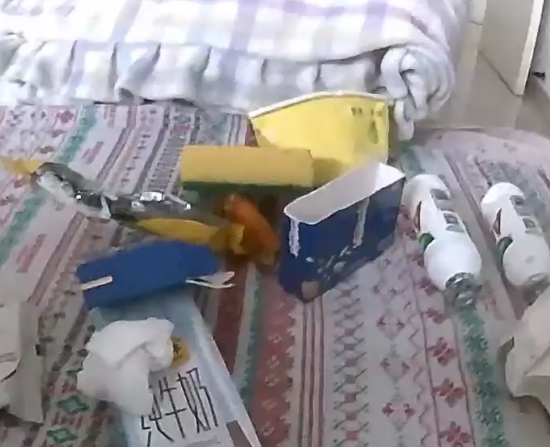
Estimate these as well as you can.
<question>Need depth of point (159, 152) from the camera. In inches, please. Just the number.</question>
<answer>16.8</answer>
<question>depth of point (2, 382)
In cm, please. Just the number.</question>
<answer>20.0</answer>
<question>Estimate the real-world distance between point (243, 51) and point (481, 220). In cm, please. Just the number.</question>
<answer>24.0</answer>
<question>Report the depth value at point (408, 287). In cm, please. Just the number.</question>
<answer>31.5</answer>
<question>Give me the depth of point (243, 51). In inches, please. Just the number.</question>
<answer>16.4</answer>
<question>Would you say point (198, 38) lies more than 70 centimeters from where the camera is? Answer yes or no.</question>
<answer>No</answer>
